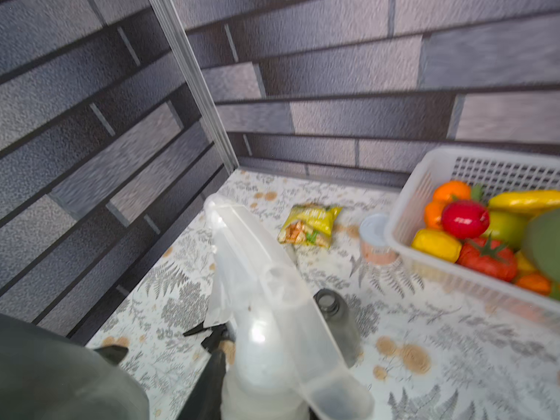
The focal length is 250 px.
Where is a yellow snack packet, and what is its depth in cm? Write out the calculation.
Location: (308, 227)
Opposite edges: (307, 244), (311, 203)
Apparent size = sqrt((311 - 307)^2 + (244 - 203)^2) = 41 px
True size: about 9.7 cm
Distance from the camera = focal length * true size / apparent size = 250 * 9.7 / 41 = 59.1 cm
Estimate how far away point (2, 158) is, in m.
0.44
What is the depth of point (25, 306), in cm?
51.3
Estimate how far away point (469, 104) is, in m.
0.45
